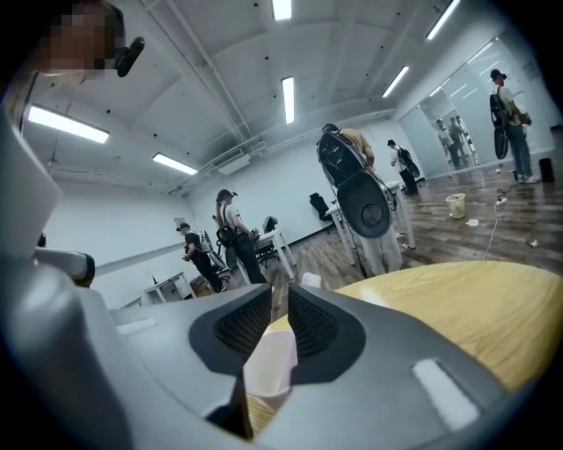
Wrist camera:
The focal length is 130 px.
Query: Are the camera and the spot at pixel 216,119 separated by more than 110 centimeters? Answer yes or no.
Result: Yes.
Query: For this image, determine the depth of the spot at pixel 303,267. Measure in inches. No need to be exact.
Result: Close to 84 inches.
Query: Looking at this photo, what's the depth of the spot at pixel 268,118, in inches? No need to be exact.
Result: 117 inches.
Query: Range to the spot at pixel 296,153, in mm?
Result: About 3688 millimeters.
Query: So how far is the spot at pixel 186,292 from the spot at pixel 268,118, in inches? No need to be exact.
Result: The distance is about 192 inches.
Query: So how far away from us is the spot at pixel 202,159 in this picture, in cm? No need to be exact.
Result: Looks like 324 centimeters.
